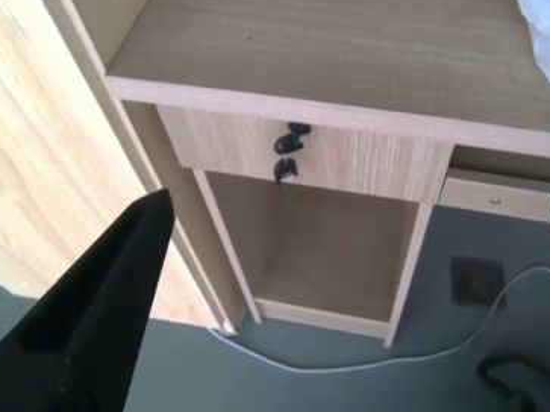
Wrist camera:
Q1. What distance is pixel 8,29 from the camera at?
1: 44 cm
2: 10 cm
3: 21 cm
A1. 1

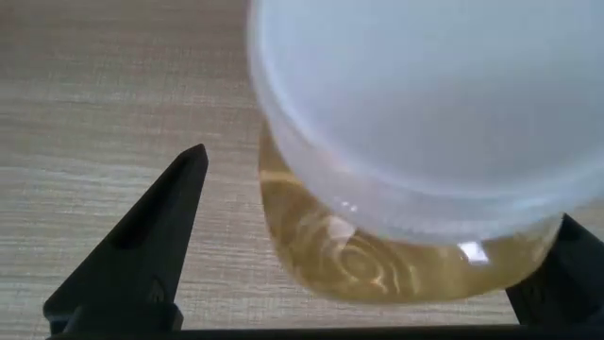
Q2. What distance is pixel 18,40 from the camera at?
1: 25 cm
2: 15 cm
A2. 1

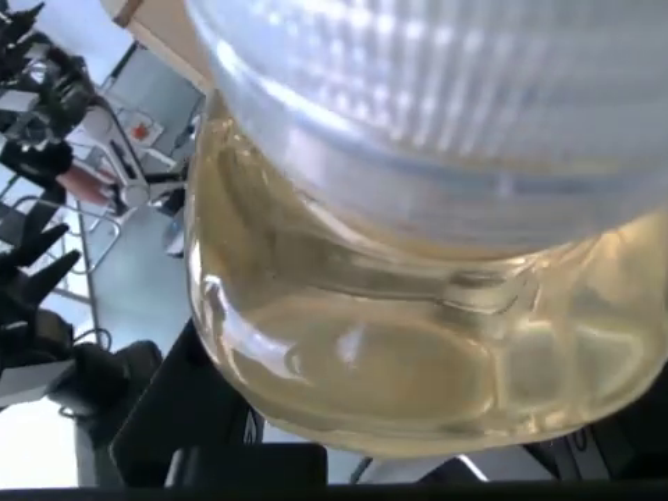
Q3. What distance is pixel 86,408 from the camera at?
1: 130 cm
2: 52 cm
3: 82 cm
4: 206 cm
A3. 2

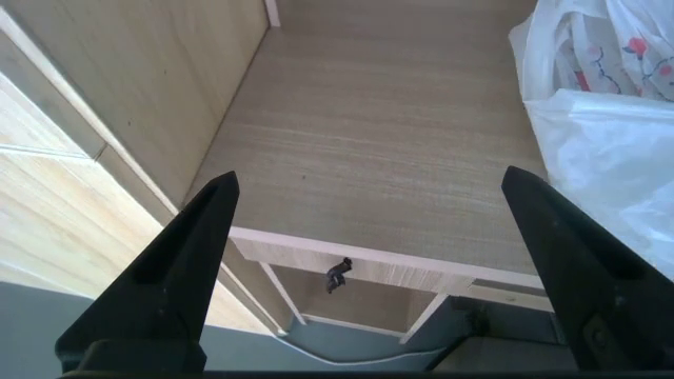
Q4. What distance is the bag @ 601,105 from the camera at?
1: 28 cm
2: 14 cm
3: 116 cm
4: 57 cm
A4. 1

